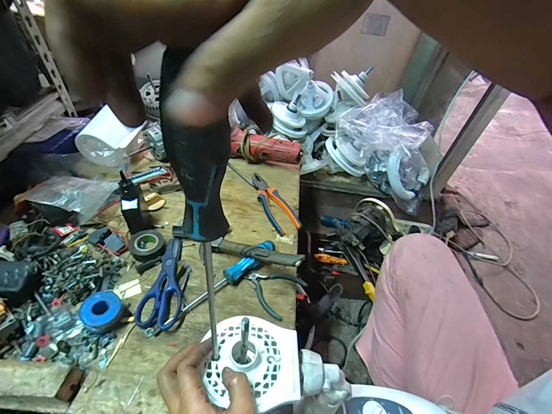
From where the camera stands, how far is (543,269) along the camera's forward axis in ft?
3.386

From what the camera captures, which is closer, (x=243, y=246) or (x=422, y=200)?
(x=243, y=246)

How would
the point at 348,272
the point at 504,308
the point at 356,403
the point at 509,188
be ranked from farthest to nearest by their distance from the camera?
1. the point at 509,188
2. the point at 504,308
3. the point at 348,272
4. the point at 356,403

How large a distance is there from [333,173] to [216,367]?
815 millimetres

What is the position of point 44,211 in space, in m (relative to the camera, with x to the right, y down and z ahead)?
(-0.438, 0.009, 0.529)

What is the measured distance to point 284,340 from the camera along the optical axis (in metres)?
0.337

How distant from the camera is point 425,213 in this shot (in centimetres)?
95.5

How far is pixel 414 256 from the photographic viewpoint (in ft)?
1.631

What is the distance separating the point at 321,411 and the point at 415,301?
236 millimetres

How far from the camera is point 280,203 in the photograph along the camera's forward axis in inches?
25.56

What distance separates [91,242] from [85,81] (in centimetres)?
52.1

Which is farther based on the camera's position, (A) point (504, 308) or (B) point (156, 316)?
(A) point (504, 308)

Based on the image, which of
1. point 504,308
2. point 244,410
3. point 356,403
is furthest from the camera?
point 504,308

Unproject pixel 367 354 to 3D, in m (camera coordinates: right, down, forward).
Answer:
(0.184, 0.297, 0.564)

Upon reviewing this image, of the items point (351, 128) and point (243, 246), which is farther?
point (351, 128)

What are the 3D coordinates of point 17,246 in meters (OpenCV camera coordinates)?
(-0.448, 0.068, 0.486)

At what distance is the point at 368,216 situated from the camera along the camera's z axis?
0.783 metres

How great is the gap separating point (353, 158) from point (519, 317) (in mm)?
725

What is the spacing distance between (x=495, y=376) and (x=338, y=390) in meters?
0.291

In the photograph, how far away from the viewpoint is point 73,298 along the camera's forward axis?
45.6cm

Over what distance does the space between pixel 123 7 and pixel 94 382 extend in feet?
1.563

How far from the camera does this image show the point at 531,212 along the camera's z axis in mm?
1211

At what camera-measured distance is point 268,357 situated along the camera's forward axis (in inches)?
12.56
